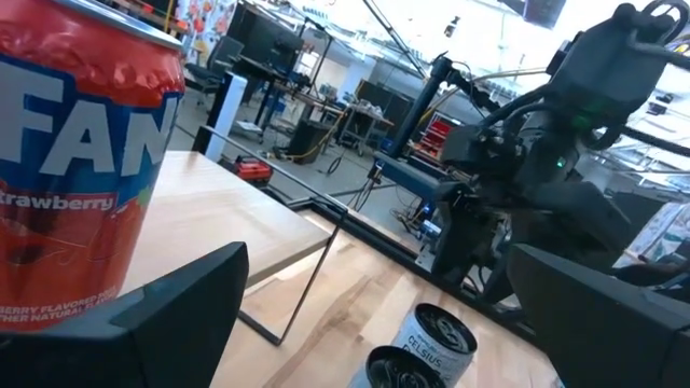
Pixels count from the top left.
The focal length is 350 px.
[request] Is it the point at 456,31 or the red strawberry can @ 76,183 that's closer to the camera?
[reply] red strawberry can @ 76,183
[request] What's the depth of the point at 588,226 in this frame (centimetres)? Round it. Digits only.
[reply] 23
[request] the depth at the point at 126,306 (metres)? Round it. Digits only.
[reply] 0.07
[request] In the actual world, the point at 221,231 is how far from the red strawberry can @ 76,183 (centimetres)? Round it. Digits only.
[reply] 16
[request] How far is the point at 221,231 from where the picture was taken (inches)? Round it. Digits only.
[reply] 11
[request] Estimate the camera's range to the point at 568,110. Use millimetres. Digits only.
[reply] 274
